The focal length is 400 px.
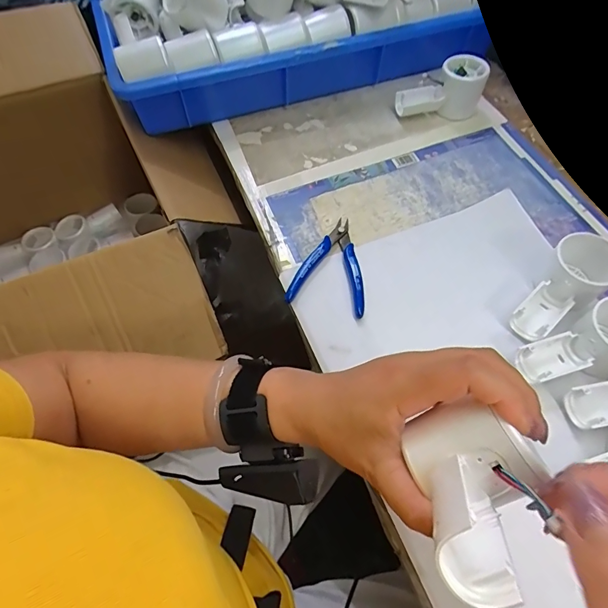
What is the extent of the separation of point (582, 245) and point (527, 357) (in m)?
0.13

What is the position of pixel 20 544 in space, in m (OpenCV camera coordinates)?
(-0.116, 0.099, 0.163)

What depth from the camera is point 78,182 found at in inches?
33.71

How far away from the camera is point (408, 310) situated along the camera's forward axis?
1.330 ft

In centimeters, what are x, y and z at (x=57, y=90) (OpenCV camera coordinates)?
(-35.8, -30.9, 57.6)

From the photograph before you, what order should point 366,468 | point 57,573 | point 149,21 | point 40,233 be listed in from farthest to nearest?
point 40,233 > point 149,21 > point 366,468 > point 57,573

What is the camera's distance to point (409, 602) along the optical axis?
0.44 m

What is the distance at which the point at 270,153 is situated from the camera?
1.697 ft

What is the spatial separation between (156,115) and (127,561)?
48.6 centimetres

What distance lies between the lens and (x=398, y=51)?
544 mm

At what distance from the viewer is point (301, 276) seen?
0.42 metres

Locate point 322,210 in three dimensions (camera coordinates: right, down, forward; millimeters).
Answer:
(22, -111, 469)

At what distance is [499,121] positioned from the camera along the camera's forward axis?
0.54 meters

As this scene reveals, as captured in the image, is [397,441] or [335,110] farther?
[335,110]

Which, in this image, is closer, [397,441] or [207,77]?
[397,441]

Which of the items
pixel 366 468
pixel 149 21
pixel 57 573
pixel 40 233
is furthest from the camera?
pixel 40 233

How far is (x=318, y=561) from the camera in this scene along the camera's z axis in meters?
0.50

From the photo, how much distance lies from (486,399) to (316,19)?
20.94 inches

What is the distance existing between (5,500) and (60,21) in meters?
0.71

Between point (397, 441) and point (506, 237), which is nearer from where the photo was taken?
point (397, 441)

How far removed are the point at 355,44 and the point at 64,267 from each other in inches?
17.44

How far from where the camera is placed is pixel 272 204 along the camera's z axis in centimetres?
47.7

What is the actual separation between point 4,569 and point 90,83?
0.64 metres
